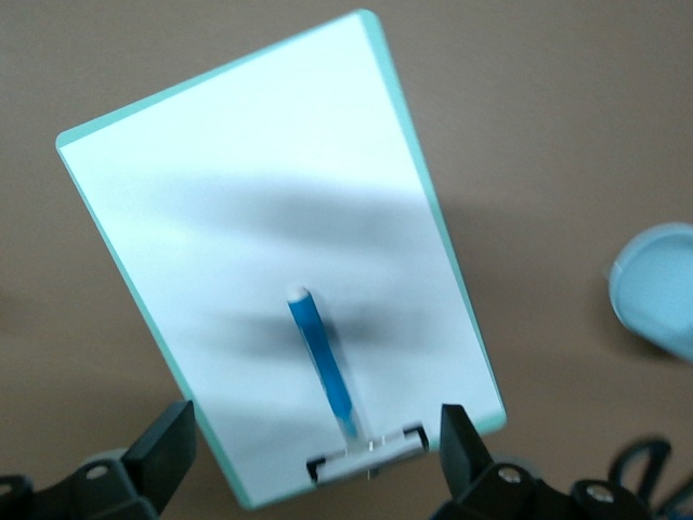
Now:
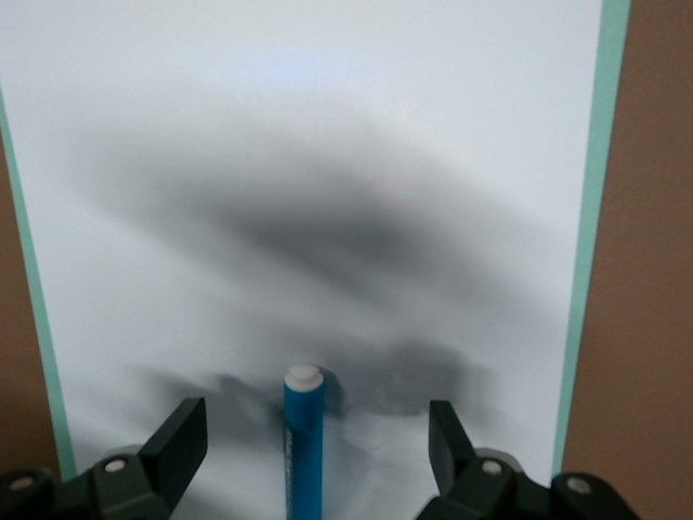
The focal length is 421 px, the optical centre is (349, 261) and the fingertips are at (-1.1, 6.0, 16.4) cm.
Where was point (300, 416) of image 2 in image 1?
[304, 318]
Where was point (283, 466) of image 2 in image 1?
[309, 357]
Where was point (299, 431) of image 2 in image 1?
[306, 327]
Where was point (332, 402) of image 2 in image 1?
[321, 306]
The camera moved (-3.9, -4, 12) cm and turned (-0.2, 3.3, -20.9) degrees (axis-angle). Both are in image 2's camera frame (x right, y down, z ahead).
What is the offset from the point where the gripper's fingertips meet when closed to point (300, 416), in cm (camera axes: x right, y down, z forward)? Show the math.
In image 1: (304, 318)
Lens distortion: small
Without the rotation = (304, 318) rotated by (0.2, -3.3, 20.9) degrees = (263, 293)
Disparity in y = 293 − 416 = -123 px
Pixels from centre = 293 − 261 = 32 px
Depth = (focal length × move down − pixels from centre × move ahead) ÷ disparity = (421 × (-4) − 32 × 12) ÷ (-123) = (-1684 − 384) ÷ (-123) = -2068 ÷ (-123) = 16.8 cm
Right of the camera = (x − centre x) × depth ÷ focal length = (300 − 349) × 16.8 ÷ 421 = -2.0 cm
Down from the camera = (y − centre y) × depth ÷ focal length = (416 − 261) × 16.8 ÷ 421 = 6.2 cm
From the fingertips = (right, down, depth) − fingertips = (-2.0, 6.2, 16.8) − (-1.1, 6.0, 16.4) = (-0.9, 0.2, 0.4) cm
Would closing now pinch that exact spot? yes
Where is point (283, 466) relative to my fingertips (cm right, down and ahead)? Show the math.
In image 1: (309, 357)
Lens distortion: small
Without the rotation = (309, 357) rotated by (0.2, -3.3, 20.9) degrees = (253, 331)
Disparity in y = 331 − 466 = -135 px
Pixels from centre = 331 − 261 = 70 px
Depth = (focal length × move down − pixels from centre × move ahead) ÷ disparity = (421 × (-4) − 70 × 12) ÷ (-135) = (-1684 − 840) ÷ (-135) = -2524 ÷ (-135) = 18.7 cm
Right of the camera = (x − centre x) × depth ÷ focal length = (283 − 349) × 18.7 ÷ 421 = -2.9 cm
Down from the camera = (y − centre y) × depth ÷ focal length = (466 − 261) × 18.7 ÷ 421 = 9.1 cm
From the fingertips = (right, down, depth) − fingertips = (-2.9, 9.1, 18.7) − (-1.1, 6.0, 16.4) = (-1.8, 3.1, 2.3) cm
Would closing now pinch that exact spot? no
